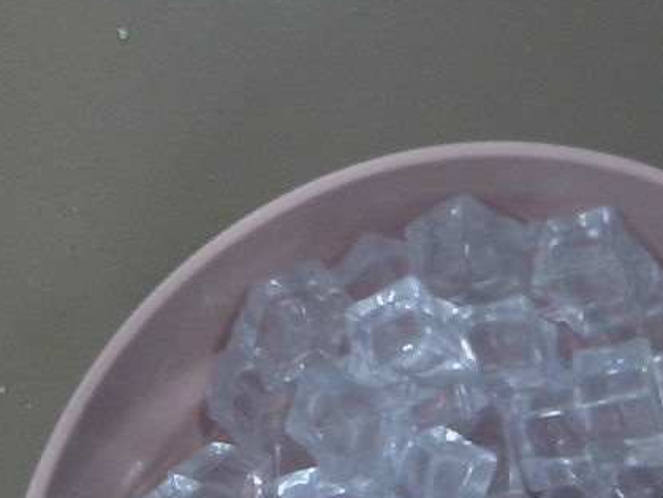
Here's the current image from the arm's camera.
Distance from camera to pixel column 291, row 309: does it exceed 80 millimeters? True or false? true
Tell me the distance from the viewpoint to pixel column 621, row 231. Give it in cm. 17.8 centimeters
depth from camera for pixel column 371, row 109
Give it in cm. 26.2 centimeters
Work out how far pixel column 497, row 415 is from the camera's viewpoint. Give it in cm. 18.5 centimeters
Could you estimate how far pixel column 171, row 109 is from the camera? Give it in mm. 260 millimeters
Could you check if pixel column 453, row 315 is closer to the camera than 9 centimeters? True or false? false
